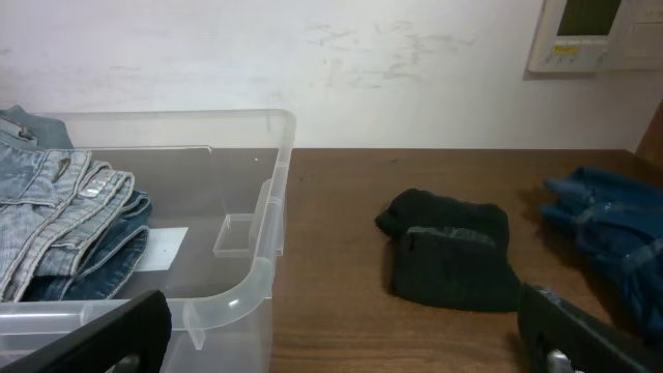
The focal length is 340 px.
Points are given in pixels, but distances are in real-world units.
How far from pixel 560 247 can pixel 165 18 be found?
0.640 metres

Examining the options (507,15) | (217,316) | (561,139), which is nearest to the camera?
(217,316)

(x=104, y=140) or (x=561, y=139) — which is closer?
(x=104, y=140)

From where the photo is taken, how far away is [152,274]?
33.7 centimetres

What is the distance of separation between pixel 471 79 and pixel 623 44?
0.240 m

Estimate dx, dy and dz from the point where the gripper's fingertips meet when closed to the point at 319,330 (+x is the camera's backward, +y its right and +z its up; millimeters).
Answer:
(-190, -7, -88)

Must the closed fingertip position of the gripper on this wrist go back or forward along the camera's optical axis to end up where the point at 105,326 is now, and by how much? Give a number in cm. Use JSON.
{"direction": "back", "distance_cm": 2.5}

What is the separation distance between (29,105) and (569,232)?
2.818ft

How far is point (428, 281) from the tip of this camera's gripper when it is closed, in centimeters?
23.4

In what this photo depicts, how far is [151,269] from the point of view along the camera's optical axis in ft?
1.123

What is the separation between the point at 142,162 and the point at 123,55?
270 millimetres

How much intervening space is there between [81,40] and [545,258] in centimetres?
73.6

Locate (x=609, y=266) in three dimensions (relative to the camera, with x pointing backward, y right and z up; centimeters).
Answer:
(-31.4, 26.6, -7.7)

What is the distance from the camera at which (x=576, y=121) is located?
0.612 m

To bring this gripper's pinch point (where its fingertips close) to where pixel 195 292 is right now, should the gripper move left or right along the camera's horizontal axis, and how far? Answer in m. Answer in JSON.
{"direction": "left", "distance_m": 0.126}

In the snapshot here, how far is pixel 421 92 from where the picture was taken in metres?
0.587

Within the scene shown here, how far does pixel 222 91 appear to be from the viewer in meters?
0.585

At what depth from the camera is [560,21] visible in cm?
52.6

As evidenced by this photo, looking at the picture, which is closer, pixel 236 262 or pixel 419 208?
pixel 236 262

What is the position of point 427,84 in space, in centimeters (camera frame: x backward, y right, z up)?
(-58.1, 17.1, 17.5)

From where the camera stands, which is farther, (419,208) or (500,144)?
(500,144)

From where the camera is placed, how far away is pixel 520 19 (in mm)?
532

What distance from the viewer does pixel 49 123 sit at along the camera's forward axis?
36.3cm

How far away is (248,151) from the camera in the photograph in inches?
15.43

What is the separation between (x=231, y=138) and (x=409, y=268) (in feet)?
0.783

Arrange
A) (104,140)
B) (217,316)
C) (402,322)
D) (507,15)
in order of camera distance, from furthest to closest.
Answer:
1. (507,15)
2. (104,140)
3. (402,322)
4. (217,316)

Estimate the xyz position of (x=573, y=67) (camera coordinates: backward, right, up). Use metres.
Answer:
(-0.561, 0.413, 0.198)
